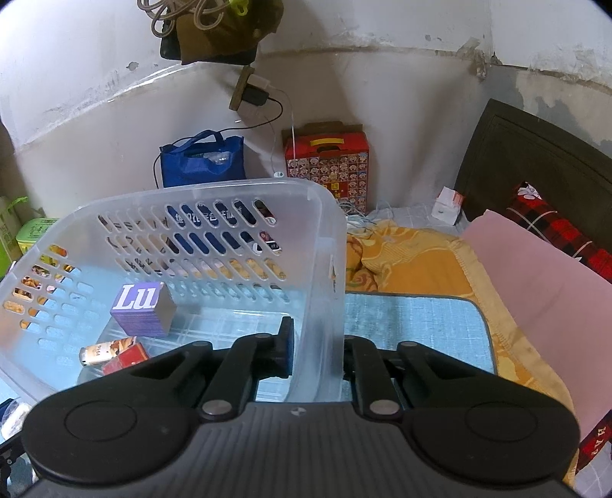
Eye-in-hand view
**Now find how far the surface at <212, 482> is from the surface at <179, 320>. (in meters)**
Around 0.216m.

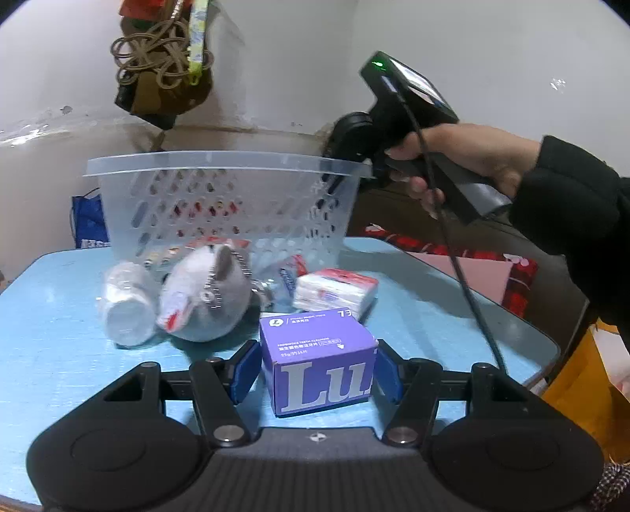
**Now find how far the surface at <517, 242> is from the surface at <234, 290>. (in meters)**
Around 0.926m.

